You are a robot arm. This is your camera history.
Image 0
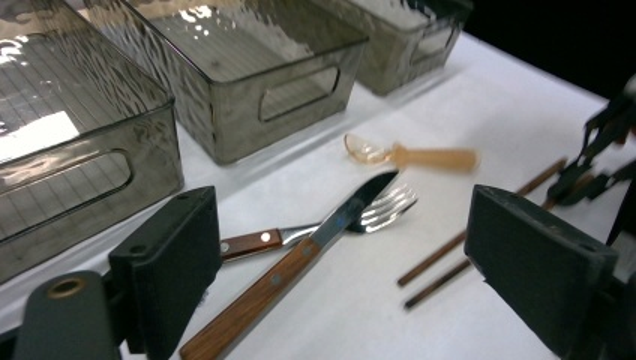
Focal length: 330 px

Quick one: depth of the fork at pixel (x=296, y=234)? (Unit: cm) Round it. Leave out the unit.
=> 22
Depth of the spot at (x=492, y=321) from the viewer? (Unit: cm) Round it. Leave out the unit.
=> 21
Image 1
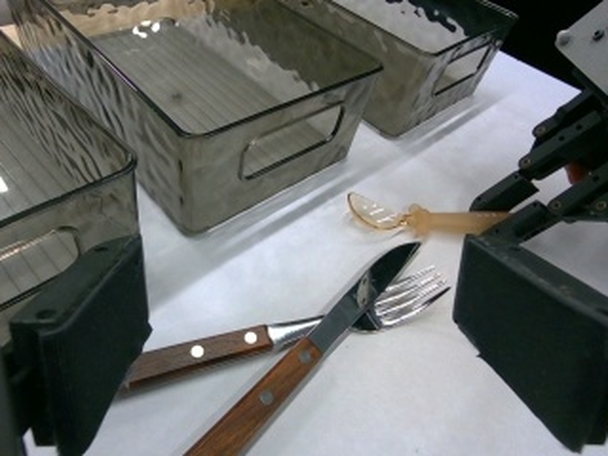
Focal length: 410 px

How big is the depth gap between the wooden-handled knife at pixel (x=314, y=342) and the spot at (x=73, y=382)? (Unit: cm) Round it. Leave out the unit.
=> 15
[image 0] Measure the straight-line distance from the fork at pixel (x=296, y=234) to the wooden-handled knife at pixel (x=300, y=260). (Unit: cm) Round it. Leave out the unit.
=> 2
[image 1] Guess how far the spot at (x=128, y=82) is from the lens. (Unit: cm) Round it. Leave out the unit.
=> 20
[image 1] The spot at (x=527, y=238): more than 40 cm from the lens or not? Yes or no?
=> No.
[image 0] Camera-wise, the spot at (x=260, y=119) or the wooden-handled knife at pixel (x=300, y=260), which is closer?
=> wooden-handled knife at pixel (x=300, y=260)
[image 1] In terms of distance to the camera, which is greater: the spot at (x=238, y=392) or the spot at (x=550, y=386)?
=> spot at (x=238, y=392)
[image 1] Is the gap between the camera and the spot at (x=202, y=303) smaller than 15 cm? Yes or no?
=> No.
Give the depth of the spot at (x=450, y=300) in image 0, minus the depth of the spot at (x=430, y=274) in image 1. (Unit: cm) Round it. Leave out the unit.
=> -5
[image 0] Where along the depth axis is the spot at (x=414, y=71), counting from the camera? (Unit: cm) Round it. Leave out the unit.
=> 38
